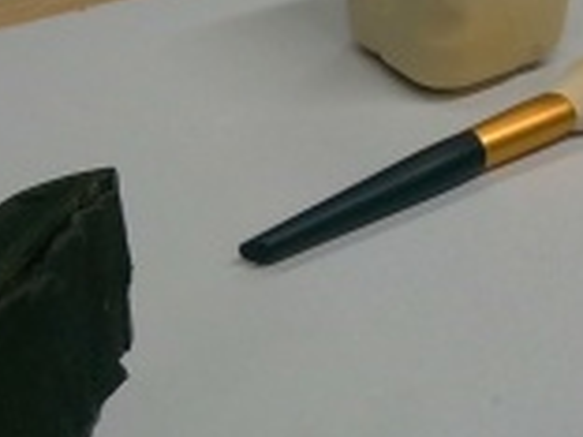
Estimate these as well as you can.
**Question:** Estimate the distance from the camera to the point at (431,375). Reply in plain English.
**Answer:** Its depth is about 236mm.

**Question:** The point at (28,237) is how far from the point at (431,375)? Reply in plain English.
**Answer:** Just about 171mm.

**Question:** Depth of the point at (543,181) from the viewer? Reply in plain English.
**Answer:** The point at (543,181) sits about 302mm away.

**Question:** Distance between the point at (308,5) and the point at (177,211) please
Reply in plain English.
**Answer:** My estimate is 179mm.

